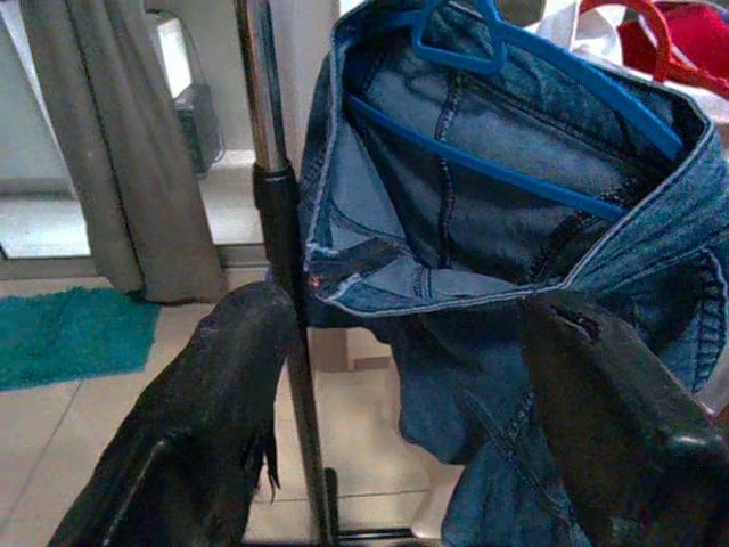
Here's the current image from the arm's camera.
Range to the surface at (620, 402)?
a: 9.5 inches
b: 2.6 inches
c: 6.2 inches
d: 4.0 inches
b
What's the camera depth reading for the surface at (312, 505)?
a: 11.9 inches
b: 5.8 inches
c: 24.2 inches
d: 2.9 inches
c
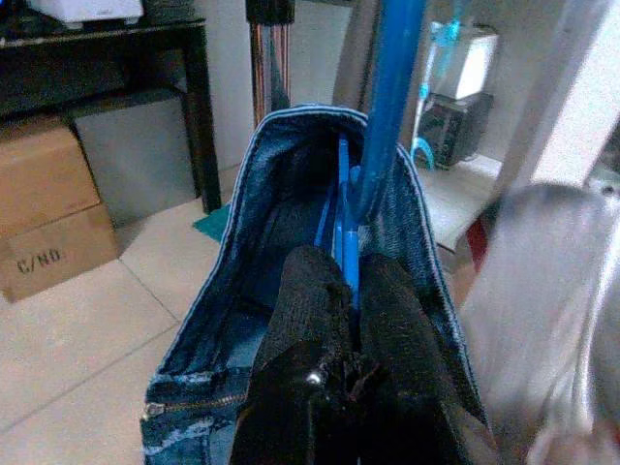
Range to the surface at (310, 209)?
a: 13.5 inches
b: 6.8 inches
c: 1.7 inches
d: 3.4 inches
b
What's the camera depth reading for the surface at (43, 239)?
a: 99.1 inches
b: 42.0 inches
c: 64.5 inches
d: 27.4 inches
b
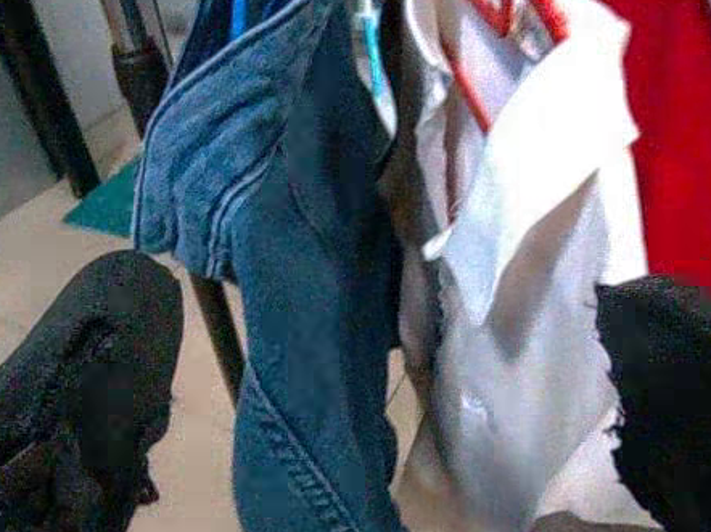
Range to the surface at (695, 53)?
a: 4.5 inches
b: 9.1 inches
b
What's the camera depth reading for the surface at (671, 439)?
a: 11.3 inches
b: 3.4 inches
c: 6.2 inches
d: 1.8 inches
b
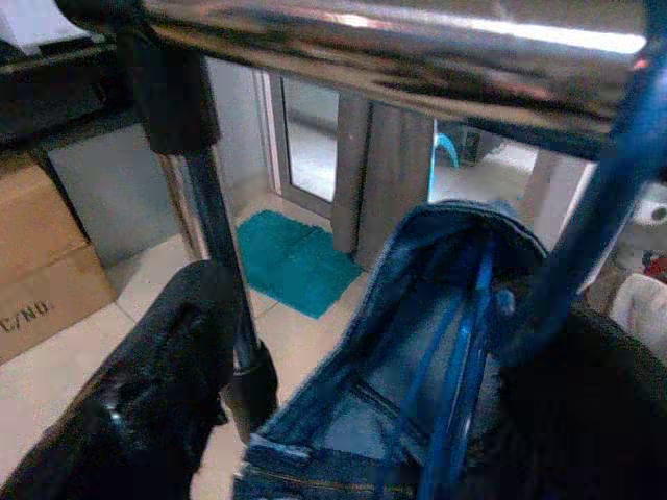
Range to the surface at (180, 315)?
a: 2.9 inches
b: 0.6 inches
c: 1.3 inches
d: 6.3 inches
a
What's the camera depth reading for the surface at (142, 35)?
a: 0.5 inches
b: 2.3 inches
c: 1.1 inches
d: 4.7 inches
d
